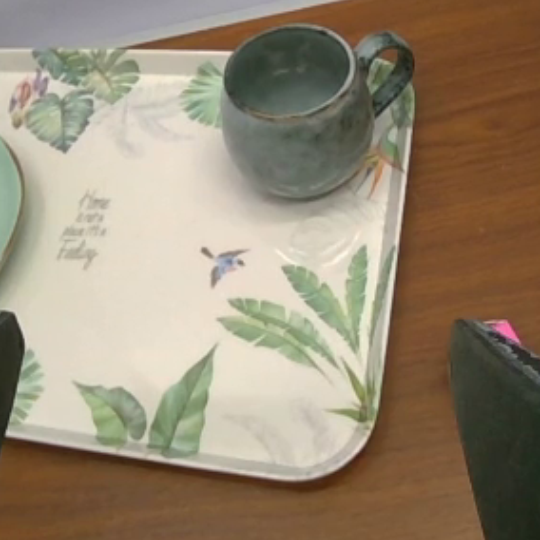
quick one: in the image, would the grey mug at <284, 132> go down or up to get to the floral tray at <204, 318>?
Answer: down
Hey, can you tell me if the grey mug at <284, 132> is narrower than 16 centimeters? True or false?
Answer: true
